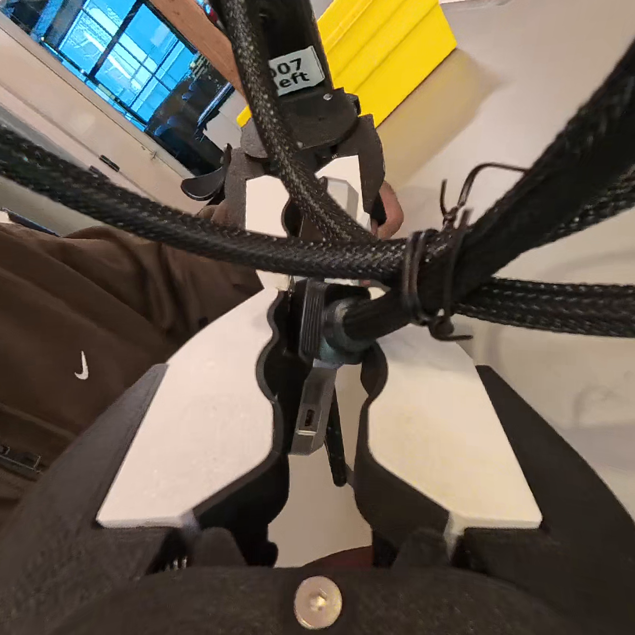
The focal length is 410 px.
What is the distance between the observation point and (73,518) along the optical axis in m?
0.064

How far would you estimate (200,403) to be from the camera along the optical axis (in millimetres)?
84

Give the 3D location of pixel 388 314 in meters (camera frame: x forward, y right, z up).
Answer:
(0.079, 0.014, 0.000)

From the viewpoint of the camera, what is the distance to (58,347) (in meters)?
0.344

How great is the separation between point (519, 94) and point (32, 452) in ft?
1.496

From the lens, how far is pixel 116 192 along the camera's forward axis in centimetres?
7.7

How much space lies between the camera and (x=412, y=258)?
0.071 metres

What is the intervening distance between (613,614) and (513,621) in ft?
0.050

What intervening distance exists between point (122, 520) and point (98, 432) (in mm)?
21

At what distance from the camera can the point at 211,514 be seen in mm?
65

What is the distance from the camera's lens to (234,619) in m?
0.048

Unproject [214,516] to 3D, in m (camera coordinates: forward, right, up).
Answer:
(0.065, -0.016, -0.032)

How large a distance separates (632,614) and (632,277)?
18.1 cm

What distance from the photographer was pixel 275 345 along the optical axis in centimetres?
10.2

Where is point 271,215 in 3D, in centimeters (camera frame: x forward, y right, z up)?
(22.2, -2.5, 5.5)

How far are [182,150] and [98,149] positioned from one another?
53.86 inches

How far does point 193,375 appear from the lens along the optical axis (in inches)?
3.61

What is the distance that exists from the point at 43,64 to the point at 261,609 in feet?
15.267
